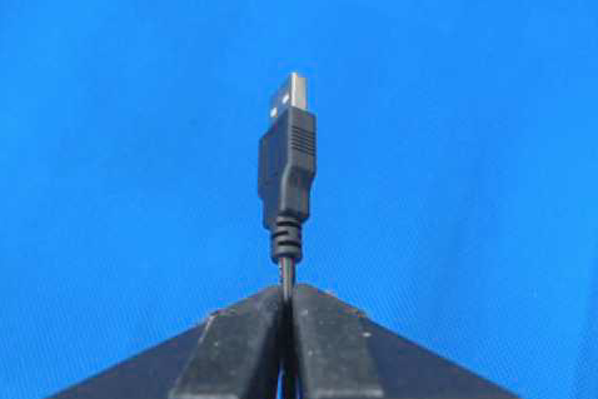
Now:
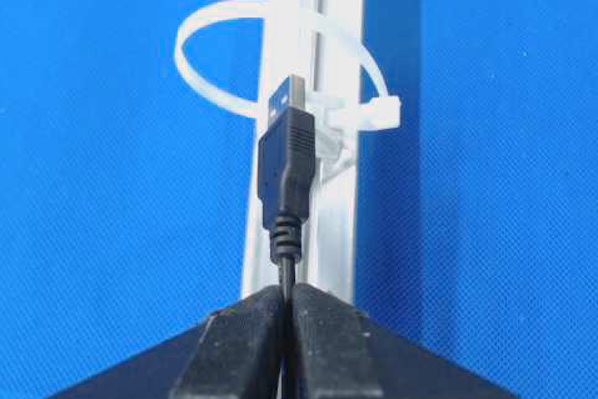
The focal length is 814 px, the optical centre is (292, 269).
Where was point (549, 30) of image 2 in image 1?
out of view
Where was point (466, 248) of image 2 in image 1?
out of view
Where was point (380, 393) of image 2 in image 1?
on the gripper
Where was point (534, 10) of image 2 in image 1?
out of view
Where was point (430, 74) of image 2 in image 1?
out of view
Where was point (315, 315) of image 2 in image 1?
on the gripper
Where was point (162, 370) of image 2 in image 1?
on the gripper
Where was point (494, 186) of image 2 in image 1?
out of view
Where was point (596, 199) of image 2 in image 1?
out of view
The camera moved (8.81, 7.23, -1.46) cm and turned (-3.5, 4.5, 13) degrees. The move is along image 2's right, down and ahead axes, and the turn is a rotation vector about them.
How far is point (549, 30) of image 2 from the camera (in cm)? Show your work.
Match in image 1: out of view, so can't triangulate
Estimated depth ≈ 27.8 cm
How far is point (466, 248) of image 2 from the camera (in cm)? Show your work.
Match in image 1: out of view, so can't triangulate
Estimated depth ≈ 24.6 cm
